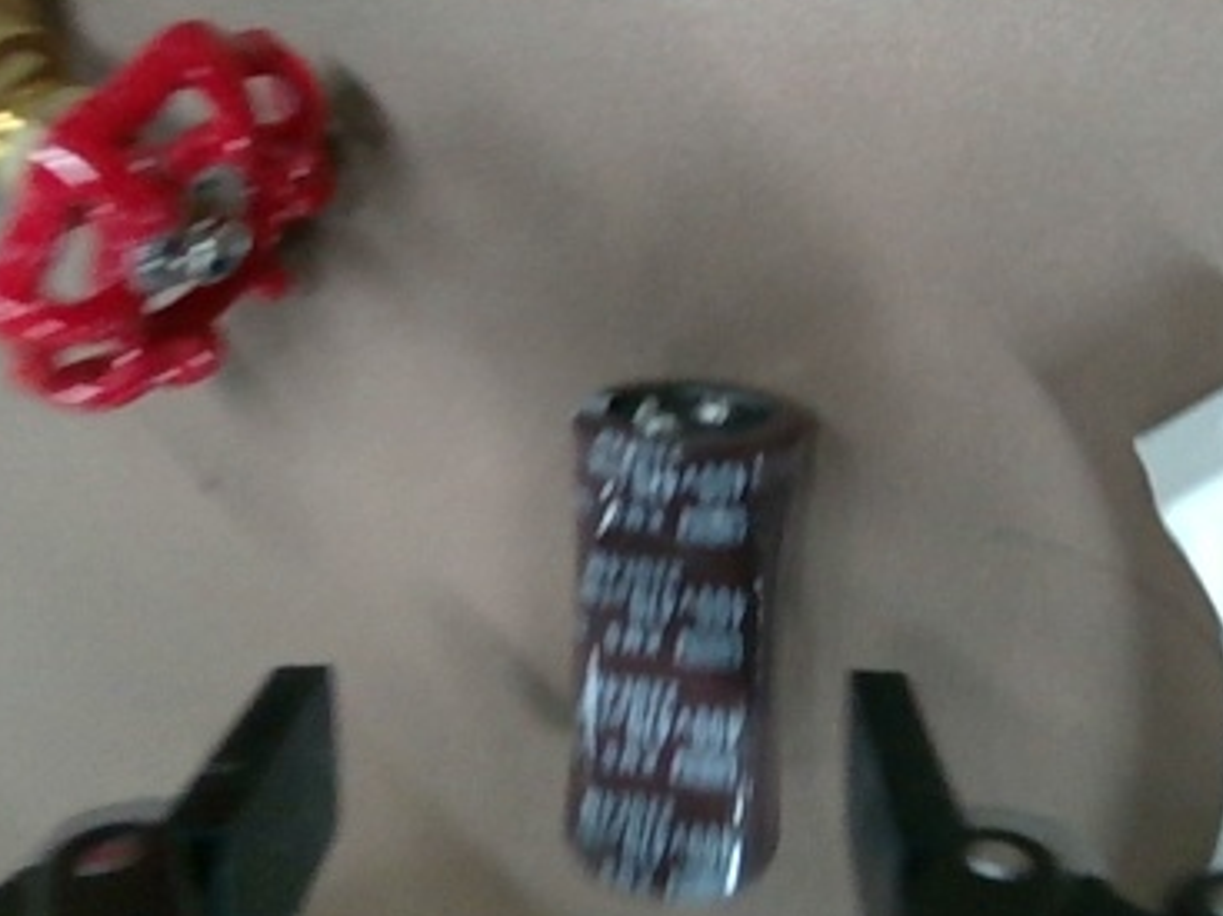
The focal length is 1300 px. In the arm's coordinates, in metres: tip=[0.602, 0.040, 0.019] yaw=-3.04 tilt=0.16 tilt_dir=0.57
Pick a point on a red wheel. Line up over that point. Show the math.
Red wheel: pixel (138, 201)
Where the gripper would land: (586, 772)
Gap right in the image ≈ -0.044 m
Gap up in the image ≈ 0.075 m
Image right, in the arm's axes = (cos(yaw), sin(yaw)) = (cos(-3.04), sin(-3.04)) = (-0.995, -0.101)
Image up, in the arm's axes = (-sin(yaw), cos(yaw)) = (0.101, -0.995)
Move = gap right × image right + gap up × image up = -0.044 × (-0.995, -0.101) + 0.075 × (0.101, -0.995) = (0.051, -0.070) m
Target = tip + move = (0.602, 0.040) + (0.051, -0.070) = (0.653, -0.030) m
Length of the move = √(0.051² + (-0.070)²) = 0.087 m
Lined up before moving (within 0.02 m)? 0.087 ≥ 0.02, so no
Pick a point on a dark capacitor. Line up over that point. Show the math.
Dark capacitor: pixel (684, 684)
Where the gripper would land: (586, 772)
Gap right in the image ≈ 0.013 m
Gap up in the image ≈ 0.014 m
Image right, in the arm's axes = (cos(yaw), sin(yaw)) = (cos(-3.04), sin(-3.04)) = (-0.995, -0.101)
Image up, in the arm's axes = (-sin(yaw), cos(yaw)) = (0.101, -0.995)
Move = gap right × image right + gap up × image up = 0.013 × (-0.995, -0.101) + 0.014 × (0.101, -0.995) = (-0.012, -0.015) m
Target = tip + move = (0.602, 0.040) + (-0.012, -0.015) = (0.590, 0.025) m
Length of the move = √((-0.012)² + (-0.015)²) = 0.019 m
Lined up before moving (within 0.02 m)? 0.019 < 0.02, so yes
